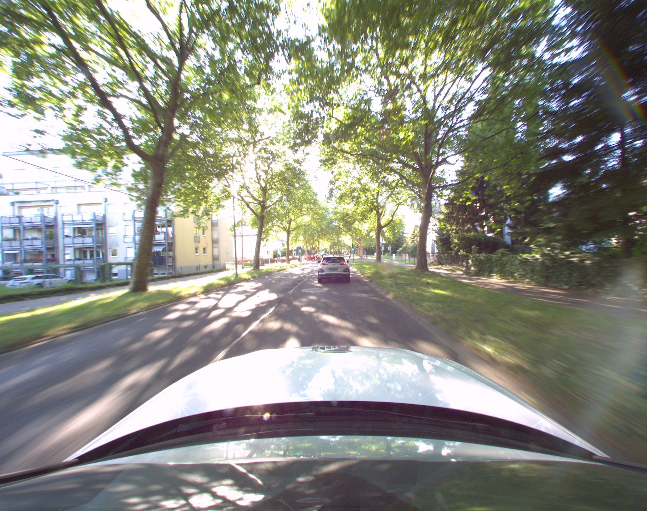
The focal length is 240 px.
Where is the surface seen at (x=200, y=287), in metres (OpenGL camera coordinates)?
(-6.08, -1.55, -11.55)

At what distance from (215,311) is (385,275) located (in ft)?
33.3

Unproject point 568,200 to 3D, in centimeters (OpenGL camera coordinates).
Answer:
(1009, 221, -1016)

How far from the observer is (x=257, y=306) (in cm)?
754

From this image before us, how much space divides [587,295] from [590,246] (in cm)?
1237

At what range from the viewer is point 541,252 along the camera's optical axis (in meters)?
12.7

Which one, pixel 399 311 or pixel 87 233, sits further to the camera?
pixel 87 233

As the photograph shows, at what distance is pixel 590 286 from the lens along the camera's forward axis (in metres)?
10.6

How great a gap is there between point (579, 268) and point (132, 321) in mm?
16900

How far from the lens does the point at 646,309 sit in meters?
7.41

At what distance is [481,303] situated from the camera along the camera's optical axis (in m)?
6.15

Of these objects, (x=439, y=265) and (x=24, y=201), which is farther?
(x=24, y=201)

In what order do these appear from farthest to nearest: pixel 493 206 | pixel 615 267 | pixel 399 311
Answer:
pixel 493 206 > pixel 615 267 > pixel 399 311

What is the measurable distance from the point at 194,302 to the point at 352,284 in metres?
7.23

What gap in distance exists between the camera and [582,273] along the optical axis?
10704mm

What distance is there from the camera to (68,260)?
95.6 feet

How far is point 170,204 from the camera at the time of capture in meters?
12.1

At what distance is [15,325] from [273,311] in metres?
5.91

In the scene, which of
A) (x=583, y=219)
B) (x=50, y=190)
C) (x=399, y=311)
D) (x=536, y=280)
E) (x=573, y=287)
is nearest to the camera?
(x=399, y=311)

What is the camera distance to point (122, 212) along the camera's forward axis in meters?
29.9

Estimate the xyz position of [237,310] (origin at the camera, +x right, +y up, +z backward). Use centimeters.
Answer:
(-263, -161, -698)

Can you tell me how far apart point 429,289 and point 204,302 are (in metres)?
8.11
